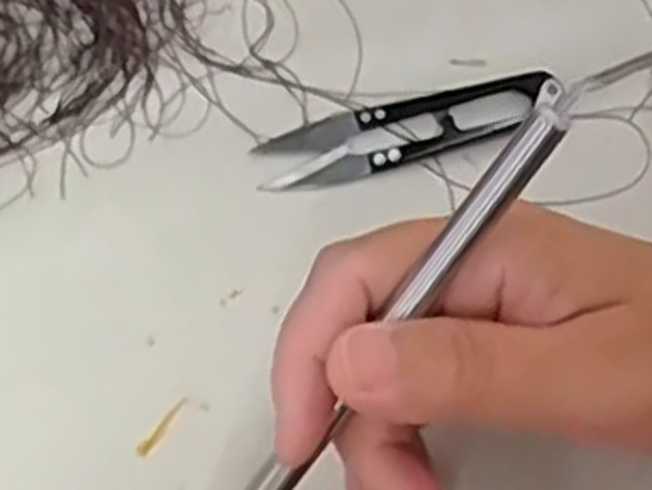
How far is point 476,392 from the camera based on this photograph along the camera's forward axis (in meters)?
0.232

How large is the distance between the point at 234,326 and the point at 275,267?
2.3cm

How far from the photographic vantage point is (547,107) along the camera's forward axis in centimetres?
22.2

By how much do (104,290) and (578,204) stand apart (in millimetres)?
154

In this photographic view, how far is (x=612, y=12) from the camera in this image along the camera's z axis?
36.9 cm

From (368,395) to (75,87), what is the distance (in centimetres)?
17.7

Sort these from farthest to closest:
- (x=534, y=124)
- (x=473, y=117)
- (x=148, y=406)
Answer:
(x=473, y=117) > (x=148, y=406) > (x=534, y=124)

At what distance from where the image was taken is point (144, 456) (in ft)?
1.027

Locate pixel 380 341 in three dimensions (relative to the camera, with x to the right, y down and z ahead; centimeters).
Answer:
(1.2, 2.1, 23.5)

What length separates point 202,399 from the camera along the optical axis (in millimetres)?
320

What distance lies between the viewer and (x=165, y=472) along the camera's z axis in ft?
1.020

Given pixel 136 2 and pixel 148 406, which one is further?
pixel 136 2

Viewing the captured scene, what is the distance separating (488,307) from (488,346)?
0.55 inches

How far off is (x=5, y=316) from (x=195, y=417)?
0.217ft

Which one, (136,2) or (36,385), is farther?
(136,2)

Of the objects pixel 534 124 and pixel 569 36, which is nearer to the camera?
pixel 534 124

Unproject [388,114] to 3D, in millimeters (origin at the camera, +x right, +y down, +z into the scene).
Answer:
(21, -44, 352)

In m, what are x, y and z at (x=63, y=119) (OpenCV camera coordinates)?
(-0.086, -0.041, 0.350)

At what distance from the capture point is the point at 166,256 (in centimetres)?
33.6

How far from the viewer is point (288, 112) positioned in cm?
35.2

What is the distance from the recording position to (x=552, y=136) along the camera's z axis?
22.2 cm

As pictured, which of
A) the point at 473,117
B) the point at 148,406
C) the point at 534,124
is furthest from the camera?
the point at 473,117

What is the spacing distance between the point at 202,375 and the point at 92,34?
126 mm
